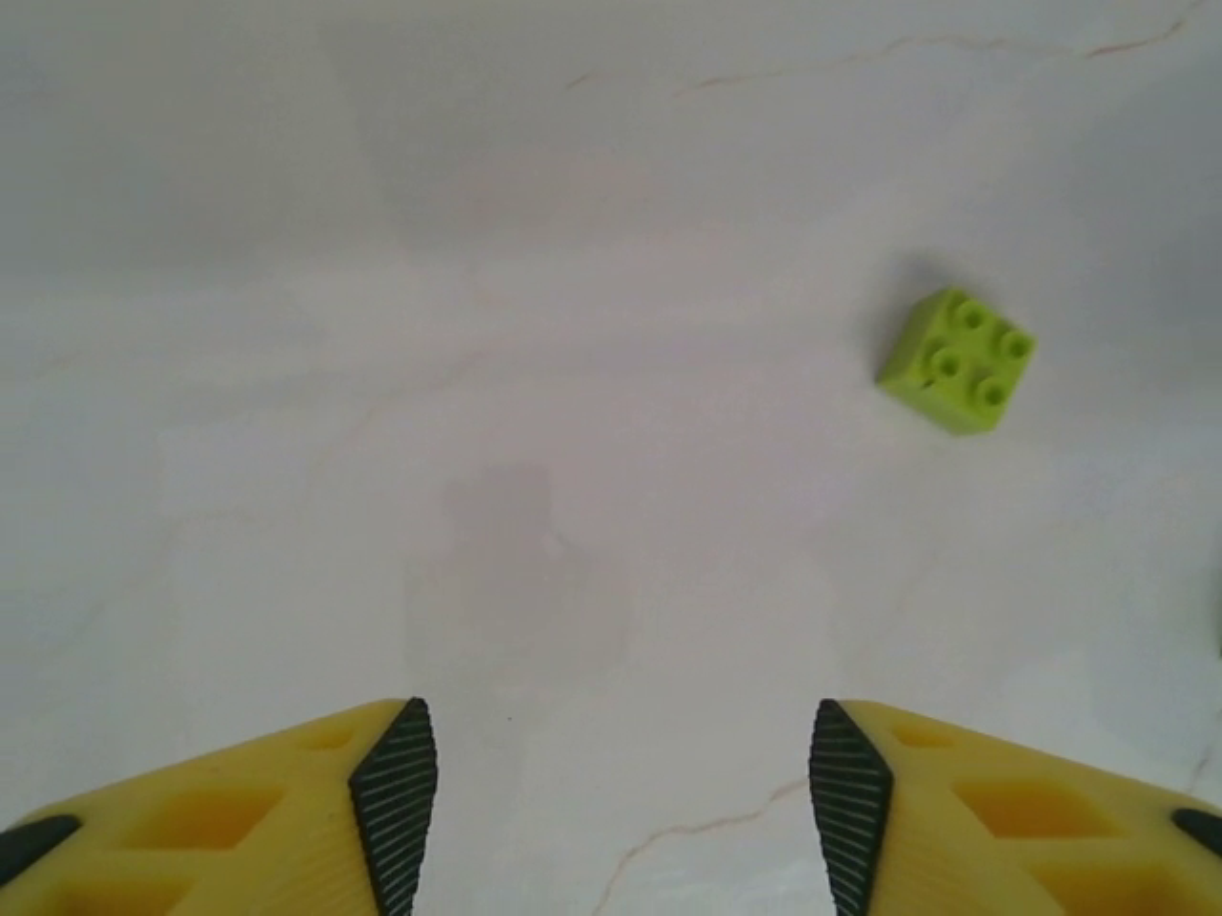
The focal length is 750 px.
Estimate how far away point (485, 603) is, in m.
0.210
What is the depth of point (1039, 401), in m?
0.239
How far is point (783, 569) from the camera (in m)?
0.223
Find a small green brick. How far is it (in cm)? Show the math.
Pixel: (957, 363)
Opposite edges: (905, 330), (1011, 394)
Apparent span = sqrt((1011 - 905)**2 + (394 - 330)**2) = 124 px
Real span ~ 3.5 cm
Depth = focal length * real span / apparent span = 750 * 3.5 / 124 = 21.2 cm
